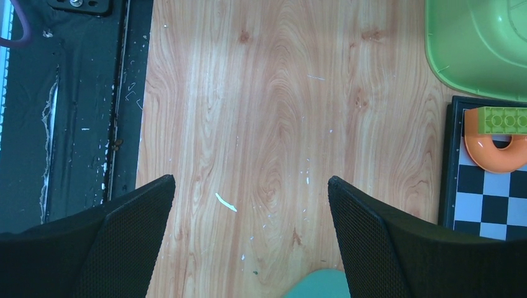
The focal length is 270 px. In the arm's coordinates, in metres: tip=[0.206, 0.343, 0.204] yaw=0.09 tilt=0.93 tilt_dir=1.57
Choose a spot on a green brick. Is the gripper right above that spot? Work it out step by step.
Green brick: pixel (500, 120)
Spot straight below the gripper: (238, 171)
Gap right in the image ~ 0.304 m
Gap up in the image ~ 0.060 m
Image right, in the arm's axes = (cos(yaw), sin(yaw)) = (cos(0.09), sin(0.09)) = (0.996, 0.090)
Image up, in the arm's axes = (-sin(yaw), cos(yaw)) = (-0.090, 0.996)
Move = gap right * image right + gap up * image up = 0.304 * (0.996, 0.090) + 0.060 * (-0.090, 0.996) = (0.297, 0.087) m
New position = tip + move = (0.206, 0.343) + (0.297, 0.087) = (0.503, 0.430) m
Distance to move = sqrt(0.297**2 + 0.087**2) = 0.309 m
Lined up (within 0.02 m)? 0.309 >= 0.02, so no
